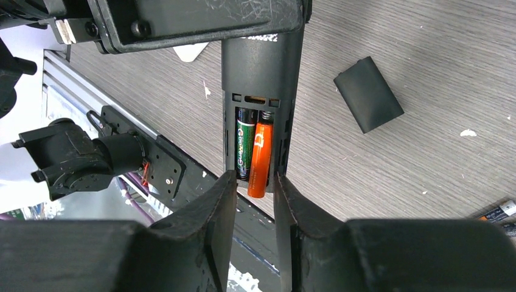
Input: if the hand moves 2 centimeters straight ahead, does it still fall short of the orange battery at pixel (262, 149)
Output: No.
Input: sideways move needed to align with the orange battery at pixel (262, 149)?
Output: 0.5 centimeters right.
